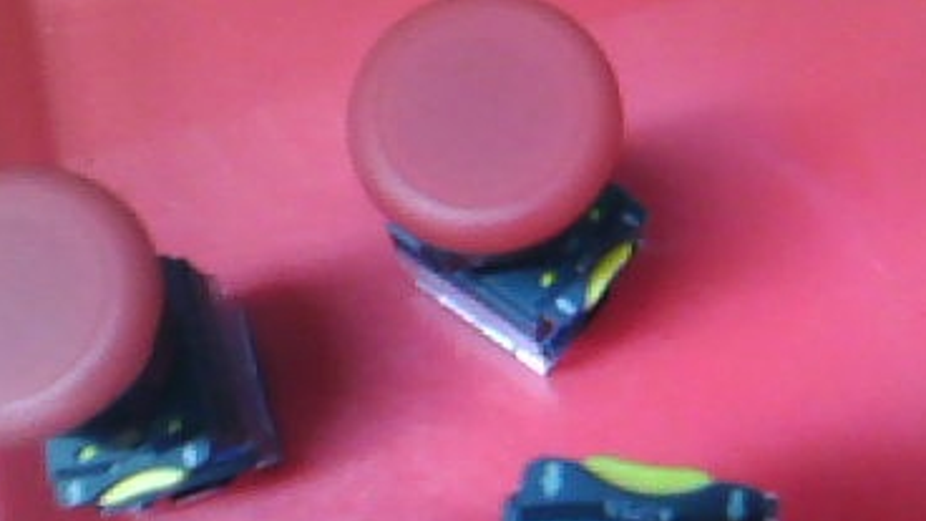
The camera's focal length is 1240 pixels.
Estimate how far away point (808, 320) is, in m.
0.240
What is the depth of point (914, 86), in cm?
25.2
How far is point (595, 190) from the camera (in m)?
0.171
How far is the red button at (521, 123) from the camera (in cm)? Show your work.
Physical span ≈ 3.8 cm
Endpoints: (348, 123), (620, 123)
Span in pixels = 620 − 348 = 272 px
Depth = focal length × physical span / span in pixels = 1240 × 3.8 / 272 = 17.3 cm
